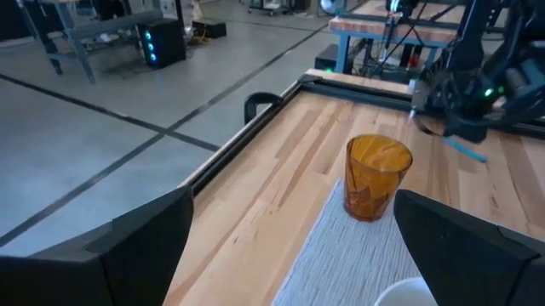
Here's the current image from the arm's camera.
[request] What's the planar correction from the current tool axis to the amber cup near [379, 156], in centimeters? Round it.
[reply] 16 to the right, then 10 down
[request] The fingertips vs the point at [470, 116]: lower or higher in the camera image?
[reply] lower
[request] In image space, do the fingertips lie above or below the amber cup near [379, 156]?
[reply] below
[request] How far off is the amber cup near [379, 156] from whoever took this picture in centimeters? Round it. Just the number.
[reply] 44
